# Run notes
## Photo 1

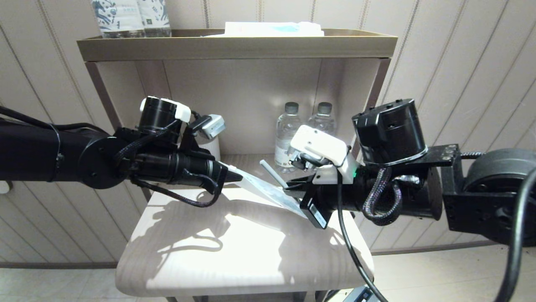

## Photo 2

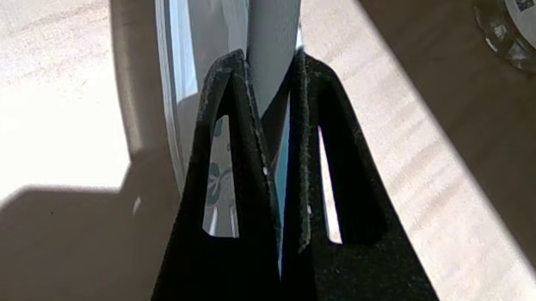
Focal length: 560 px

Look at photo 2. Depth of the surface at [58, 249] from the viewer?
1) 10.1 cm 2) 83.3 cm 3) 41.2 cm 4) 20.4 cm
4
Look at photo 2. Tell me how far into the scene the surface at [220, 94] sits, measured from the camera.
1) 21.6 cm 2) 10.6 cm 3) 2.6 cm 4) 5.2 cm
2
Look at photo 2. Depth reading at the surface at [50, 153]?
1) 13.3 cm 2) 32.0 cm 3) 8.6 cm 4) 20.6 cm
4
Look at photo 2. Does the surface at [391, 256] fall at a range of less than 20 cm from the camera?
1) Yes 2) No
1
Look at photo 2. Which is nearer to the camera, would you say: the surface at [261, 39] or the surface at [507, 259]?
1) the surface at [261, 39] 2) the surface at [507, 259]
1
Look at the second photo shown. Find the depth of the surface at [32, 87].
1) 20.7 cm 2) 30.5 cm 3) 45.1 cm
1
